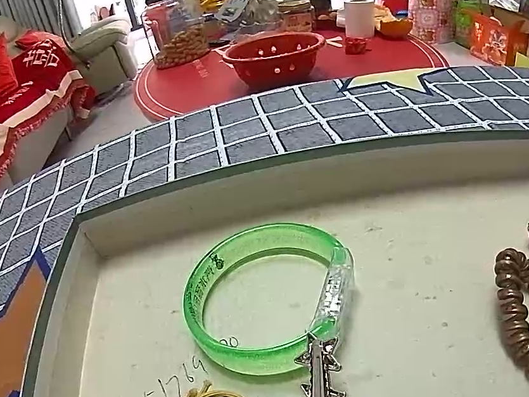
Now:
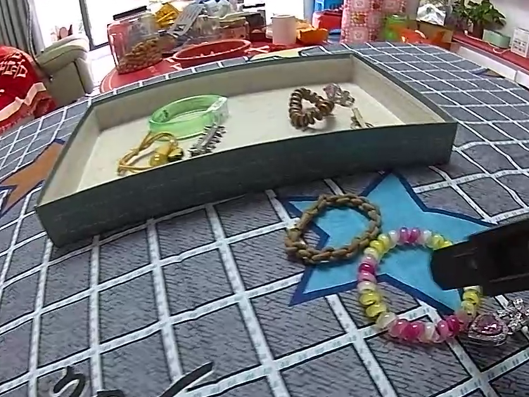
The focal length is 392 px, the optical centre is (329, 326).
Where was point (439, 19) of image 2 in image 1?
[514, 6]
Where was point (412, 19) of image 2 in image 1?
[485, 4]
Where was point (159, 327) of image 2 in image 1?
out of view
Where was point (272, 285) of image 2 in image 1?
out of view
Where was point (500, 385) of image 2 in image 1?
out of view
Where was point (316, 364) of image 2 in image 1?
out of view
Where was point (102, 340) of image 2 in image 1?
out of view
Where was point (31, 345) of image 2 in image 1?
out of view
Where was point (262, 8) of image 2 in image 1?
out of view
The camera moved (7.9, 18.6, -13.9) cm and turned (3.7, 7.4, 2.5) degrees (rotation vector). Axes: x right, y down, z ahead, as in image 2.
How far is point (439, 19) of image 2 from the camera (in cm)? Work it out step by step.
Match in image 1: (514, 6)
Lens distortion: too large to triangulate
Depth ≈ 192.7 cm
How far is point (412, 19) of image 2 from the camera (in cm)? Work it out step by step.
Match in image 1: (485, 4)
Lens distortion: too large to triangulate
Depth ≈ 197.3 cm
